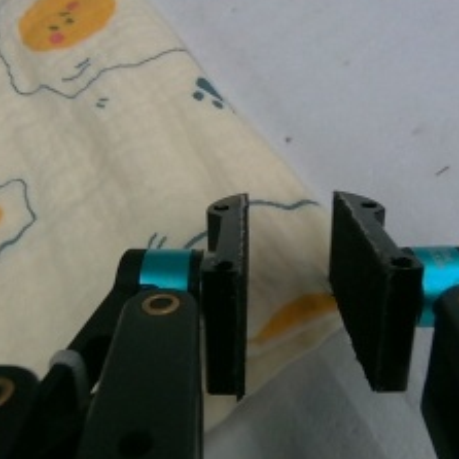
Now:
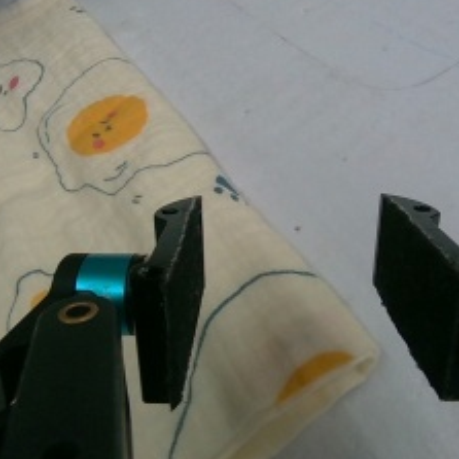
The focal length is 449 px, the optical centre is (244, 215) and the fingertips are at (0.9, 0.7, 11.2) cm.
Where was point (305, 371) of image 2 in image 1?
[291, 309]
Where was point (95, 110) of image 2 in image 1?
out of view
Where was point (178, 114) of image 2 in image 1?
[151, 5]
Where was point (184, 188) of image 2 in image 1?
[158, 92]
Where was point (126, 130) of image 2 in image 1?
[90, 23]
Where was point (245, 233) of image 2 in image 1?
[229, 150]
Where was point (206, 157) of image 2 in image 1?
[185, 55]
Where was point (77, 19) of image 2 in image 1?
out of view
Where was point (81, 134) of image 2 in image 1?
[35, 27]
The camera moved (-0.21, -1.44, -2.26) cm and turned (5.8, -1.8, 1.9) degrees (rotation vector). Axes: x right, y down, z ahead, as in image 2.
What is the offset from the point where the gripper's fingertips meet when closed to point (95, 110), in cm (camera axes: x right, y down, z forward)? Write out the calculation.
Match in image 1: out of view, so can't triangulate
Depth: about 20.3 cm
Right of the camera = (x - centre x) * depth / focal length = (95 - 244) * 20.3 / 449 = -6.7 cm
Down from the camera = (y - centre y) * depth / focal length = (110 - 215) * 20.3 / 449 = -4.7 cm
From the fingertips = (right, down, depth) - fingertips = (-6.7, -4.7, 20.3) - (0.9, 0.7, 11.2) = (-7.6, -5.4, 9.1) cm
Between the fingers? no
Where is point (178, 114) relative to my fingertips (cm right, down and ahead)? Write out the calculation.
Match in image 1: (151, 5)
Lens distortion: small
Without the rotation = (151, 5) rotated by (-5.8, 1.8, -1.9) degrees = (163, 62)
Parallax in y = 62 - 114 = -52 px
Pixels from centre = 62 - 215 = -153 px
Depth = (focal length * move down - pixels from centre * move ahead) / parallax = (449 * (-1.44) - (-153) * (-2.26)) / (-52) = (-646.56 - 345.78) / (-52) = -992.34 / (-52) = 19.1 cm
Right of the camera = (x - centre x) * depth / focal length = (178 - 244) * 19.1 / 449 = -2.8 cm
Down from the camera = (y - centre y) * depth / focal length = (114 - 215) * 19.1 / 449 = -4.3 cm
From the fingertips = (right, down, depth) - fingertips = (-2.8, -4.3, 19.1) - (0.9, 0.7, 11.2) = (-3.7, -5.0, 7.9) cm
Between the fingers? no
